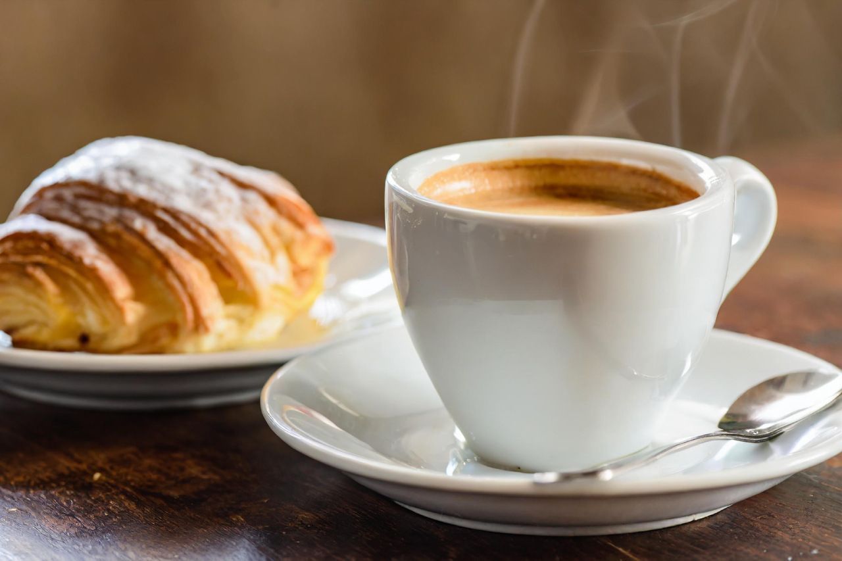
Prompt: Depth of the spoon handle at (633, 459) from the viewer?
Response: about 28.0 centimetres

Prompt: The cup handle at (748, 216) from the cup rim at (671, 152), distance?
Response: about 2.5 centimetres

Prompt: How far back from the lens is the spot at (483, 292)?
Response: about 28.6 centimetres

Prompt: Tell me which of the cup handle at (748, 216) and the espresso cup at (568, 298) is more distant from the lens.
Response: the cup handle

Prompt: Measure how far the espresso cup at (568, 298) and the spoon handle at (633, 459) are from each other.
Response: about 3.4 centimetres

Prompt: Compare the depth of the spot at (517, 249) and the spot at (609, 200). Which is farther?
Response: the spot at (609, 200)

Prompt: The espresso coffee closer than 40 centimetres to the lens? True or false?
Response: true

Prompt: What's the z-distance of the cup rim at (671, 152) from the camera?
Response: about 32.6 centimetres

